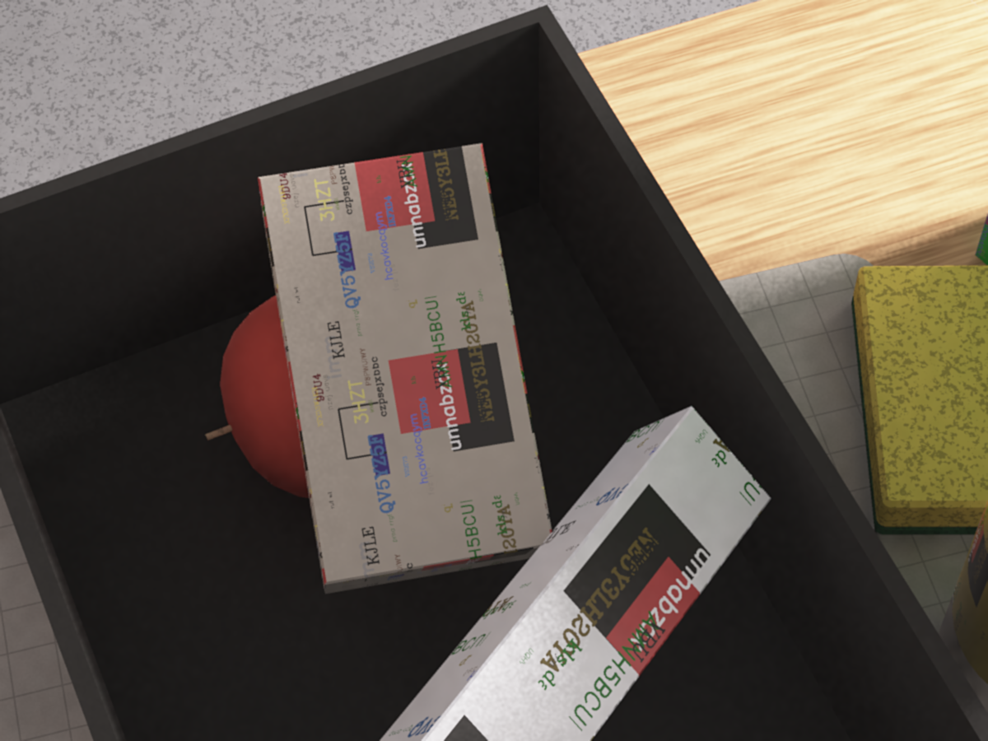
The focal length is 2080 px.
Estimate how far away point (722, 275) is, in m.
0.895
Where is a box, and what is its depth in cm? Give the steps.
Location: (404, 367)
Edge pixels: (371, 160), (440, 573)
Span in pixels = √((440 - 371)² + (573 - 160)²) = 419 px
Real span ≈ 14.4 cm
Depth = focal length × real span / span in pixels = 2080 × 14.4 / 419 = 71.5 cm
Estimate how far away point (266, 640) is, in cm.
80.1
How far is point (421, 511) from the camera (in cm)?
69.8
